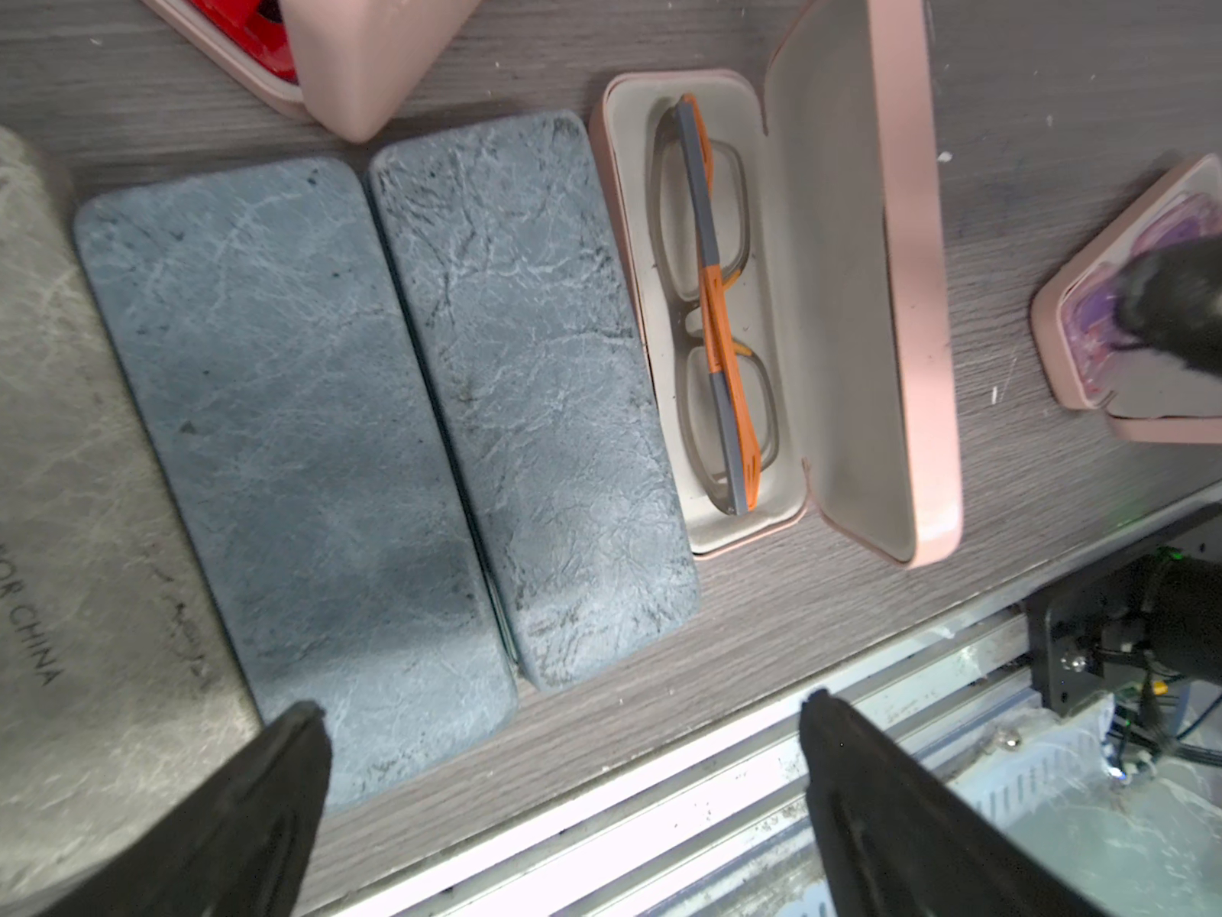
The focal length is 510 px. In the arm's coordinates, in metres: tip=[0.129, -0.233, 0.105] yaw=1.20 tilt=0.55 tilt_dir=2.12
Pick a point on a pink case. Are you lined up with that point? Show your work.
Pink case: at (363, 46)
Where the gripper would land: (489, 623)
Error right in the picture ≈ -0.031 m
Error up in the picture ≈ 0.124 m
Picture right, in the arm's axes = (cos(yaw), sin(yaw)) = (cos(1.20), sin(1.20)) = (0.362, 0.932)
Picture up, in the arm's axes = (-sin(yaw), cos(yaw)) = (-0.932, 0.362)
Move = error right · picture right + error up · picture up = -0.031 · (0.362, 0.932) + 0.124 · (-0.932, 0.362) = (-0.127, 0.016) m
New position = tip + move = (0.129, -0.233) + (-0.127, 0.016) = (0.002, -0.217) m
Length of the move = √((-0.127)² + 0.016²) = 0.128 m
Lined up (within 0.02 m)? 0.128 ≥ 0.02, so no
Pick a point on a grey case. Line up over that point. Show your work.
Grey case: at (491, 205)
Where the gripper would land: (489, 623)
Error right in the picture ≈ 0.002 m
Error up in the picture ≈ 0.111 m
Picture right, in the arm's axes = (cos(yaw), sin(yaw)) = (cos(1.20), sin(1.20)) = (0.362, 0.932)
Picture up, in the arm's axes = (-sin(yaw), cos(yaw)) = (-0.932, 0.362)
Move = error right · picture right + error up · picture up = 0.002 · (0.362, 0.932) + 0.111 · (-0.932, 0.362) = (-0.103, 0.042) m
New position = tip + move = (0.129, -0.233) + (-0.103, 0.042) = (0.026, -0.191) m
Length of the move = √((-0.103)² + 0.042²) = 0.111 m
Lined up already (within 0.02 m)? 0.111 ≥ 0.02, so no
